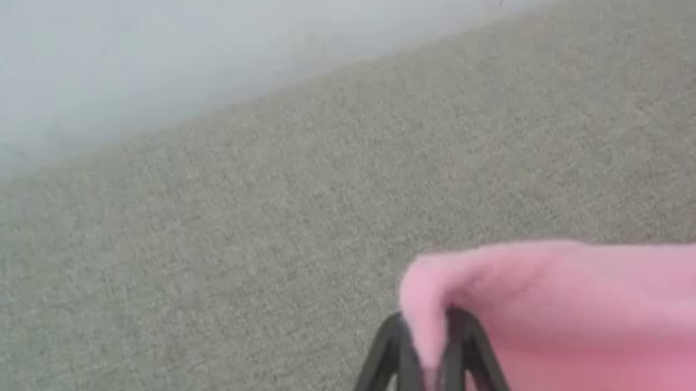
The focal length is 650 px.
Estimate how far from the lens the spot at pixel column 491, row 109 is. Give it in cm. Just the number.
29.9
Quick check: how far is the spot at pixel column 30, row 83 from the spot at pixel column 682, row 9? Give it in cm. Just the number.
36.8
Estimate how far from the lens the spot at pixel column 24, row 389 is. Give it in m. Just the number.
0.232
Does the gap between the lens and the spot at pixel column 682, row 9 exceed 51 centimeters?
No
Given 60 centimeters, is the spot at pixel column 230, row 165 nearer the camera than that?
Yes
